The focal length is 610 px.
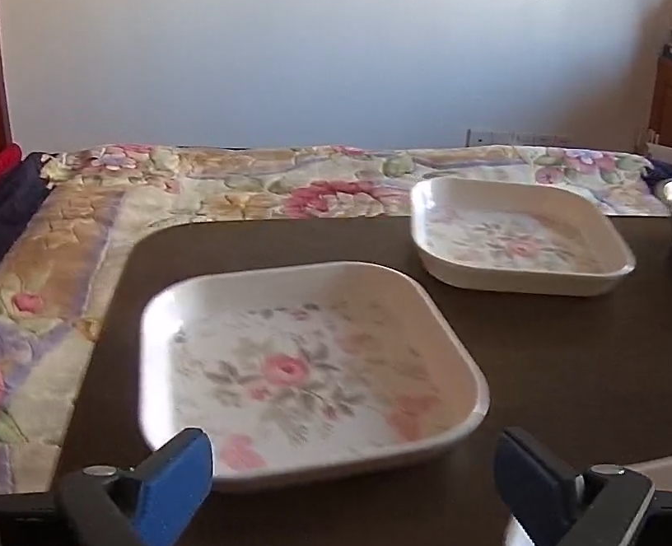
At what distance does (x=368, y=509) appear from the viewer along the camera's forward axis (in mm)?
224

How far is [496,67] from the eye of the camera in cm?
203.7

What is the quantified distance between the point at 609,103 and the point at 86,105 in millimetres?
1913

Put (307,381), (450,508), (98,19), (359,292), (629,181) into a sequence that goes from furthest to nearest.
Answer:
(98,19) > (629,181) > (359,292) > (307,381) > (450,508)

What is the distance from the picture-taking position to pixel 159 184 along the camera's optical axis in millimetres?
1189

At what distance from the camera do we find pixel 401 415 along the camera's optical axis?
0.27m

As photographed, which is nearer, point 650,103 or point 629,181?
point 629,181

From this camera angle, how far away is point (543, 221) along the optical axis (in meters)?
0.45

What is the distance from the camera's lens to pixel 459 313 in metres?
0.34

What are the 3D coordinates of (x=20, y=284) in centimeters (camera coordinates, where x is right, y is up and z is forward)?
(-43.6, -1.3, 77.0)

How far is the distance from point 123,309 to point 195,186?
896mm

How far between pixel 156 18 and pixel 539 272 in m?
1.86

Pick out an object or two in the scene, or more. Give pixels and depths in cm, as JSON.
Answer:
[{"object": "floral quilt", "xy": [38, 301], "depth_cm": 74.5}, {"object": "dark table", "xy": [639, 371], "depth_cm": 29.6}]

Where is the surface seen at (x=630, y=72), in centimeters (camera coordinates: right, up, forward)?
(111.2, 77.4, 206.5)

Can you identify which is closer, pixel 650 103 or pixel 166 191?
pixel 166 191

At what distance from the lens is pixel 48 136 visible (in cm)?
199.1

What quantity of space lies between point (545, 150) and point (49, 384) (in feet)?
3.93

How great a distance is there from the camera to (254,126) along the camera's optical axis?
2067mm
